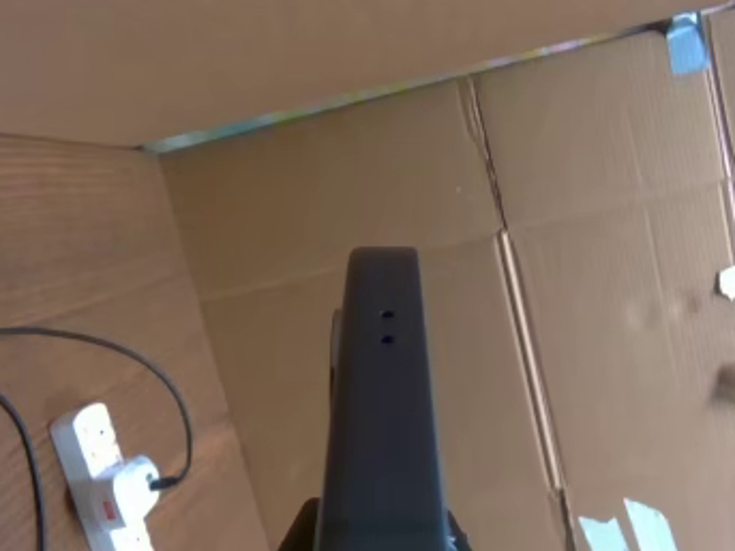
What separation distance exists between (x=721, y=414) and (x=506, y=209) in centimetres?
41.0

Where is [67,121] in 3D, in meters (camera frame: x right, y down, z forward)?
(-0.279, -0.144, 0.659)

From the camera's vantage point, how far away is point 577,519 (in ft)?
3.22

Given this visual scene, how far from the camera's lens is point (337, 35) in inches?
23.27

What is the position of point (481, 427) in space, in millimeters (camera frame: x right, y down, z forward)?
(162, 216, 978)

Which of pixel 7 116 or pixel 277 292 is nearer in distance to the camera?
pixel 7 116

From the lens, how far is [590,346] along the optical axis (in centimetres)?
94.3

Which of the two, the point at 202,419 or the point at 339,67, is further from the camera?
the point at 202,419

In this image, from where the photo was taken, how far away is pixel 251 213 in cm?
97.8

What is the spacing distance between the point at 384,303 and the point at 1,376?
1.805 ft

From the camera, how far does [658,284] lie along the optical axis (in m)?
0.92

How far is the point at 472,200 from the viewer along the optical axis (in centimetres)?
93.4

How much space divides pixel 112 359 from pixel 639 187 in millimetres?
678

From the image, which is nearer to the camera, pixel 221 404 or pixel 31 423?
pixel 31 423

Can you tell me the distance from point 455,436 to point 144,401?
433 millimetres

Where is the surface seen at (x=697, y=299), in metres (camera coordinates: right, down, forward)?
(0.443, 0.032, 0.916)

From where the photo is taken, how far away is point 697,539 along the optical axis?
96.5 centimetres

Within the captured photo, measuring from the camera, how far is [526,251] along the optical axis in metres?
0.94

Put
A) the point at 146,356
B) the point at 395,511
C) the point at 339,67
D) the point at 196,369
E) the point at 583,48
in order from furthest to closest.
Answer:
the point at 196,369 > the point at 583,48 > the point at 146,356 > the point at 339,67 > the point at 395,511

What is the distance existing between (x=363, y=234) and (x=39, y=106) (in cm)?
46.7

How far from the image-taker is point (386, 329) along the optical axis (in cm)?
10.4

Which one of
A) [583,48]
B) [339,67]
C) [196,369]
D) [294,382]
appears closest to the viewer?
[339,67]

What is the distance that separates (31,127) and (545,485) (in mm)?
784
